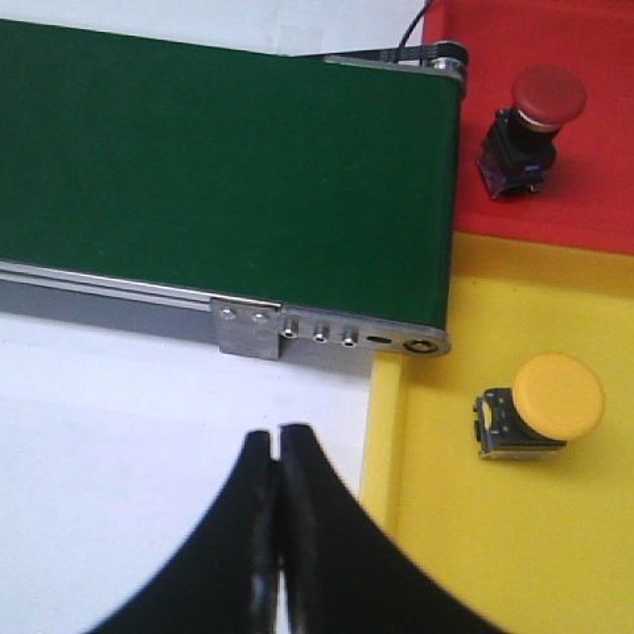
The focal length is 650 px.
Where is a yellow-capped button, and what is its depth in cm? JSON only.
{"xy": [558, 395], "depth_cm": 27.6}
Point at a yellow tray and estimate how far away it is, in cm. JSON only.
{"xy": [577, 540], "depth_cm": 32.5}
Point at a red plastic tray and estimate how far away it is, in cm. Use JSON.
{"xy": [622, 188], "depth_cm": 41.0}
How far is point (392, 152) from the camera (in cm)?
33.8
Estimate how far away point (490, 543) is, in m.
0.33
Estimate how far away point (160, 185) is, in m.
0.33
